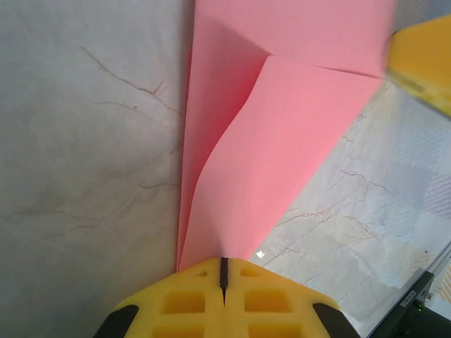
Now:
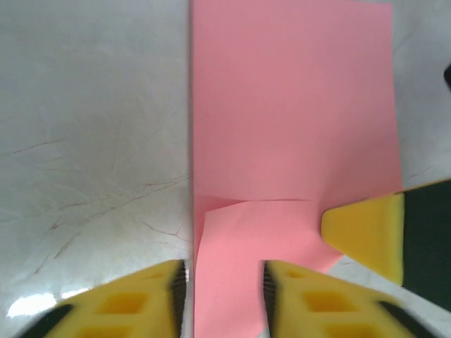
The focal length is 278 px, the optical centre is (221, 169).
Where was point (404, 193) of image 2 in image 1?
moved
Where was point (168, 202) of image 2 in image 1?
[140, 12]
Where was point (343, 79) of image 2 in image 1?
out of view
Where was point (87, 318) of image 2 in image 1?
on the gripper
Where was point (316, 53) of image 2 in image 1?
out of view
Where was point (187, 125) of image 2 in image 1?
out of view
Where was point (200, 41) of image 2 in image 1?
out of view
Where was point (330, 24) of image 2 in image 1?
out of view
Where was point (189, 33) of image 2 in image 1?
out of view
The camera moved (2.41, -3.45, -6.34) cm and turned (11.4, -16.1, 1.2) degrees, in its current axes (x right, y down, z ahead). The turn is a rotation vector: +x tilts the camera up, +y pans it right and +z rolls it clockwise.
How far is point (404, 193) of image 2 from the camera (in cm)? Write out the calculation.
Match in image 1: it moved, so can't triangulate
Estimated depth: about 10.6 cm
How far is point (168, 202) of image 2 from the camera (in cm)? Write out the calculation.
Match in image 1: (140, 12)
Lens distortion: small
Without the rotation = (140, 12) rotated by (-11.4, 16.1, -1.2) degrees = (221, 84)
Shift in y = 84 - 202 = -118 px
Pixels from centre = 84 - 169 = -85 px
Depth = (focal length * move down - pixels from centre * move ahead) / shift = (278 * (-3.45) - (-85) * (-6.34)) / (-118) = (-959.1 - 538.9) / (-118) = -1498 / (-118) = 12.7 cm
